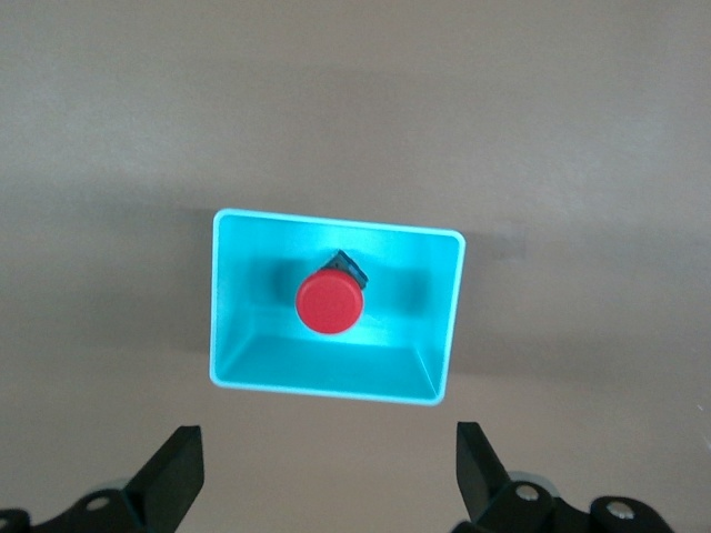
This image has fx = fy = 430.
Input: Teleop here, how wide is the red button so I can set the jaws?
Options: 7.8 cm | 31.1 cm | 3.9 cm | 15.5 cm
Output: 3.9 cm
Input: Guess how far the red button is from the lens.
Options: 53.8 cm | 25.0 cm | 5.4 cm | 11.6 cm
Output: 25.0 cm
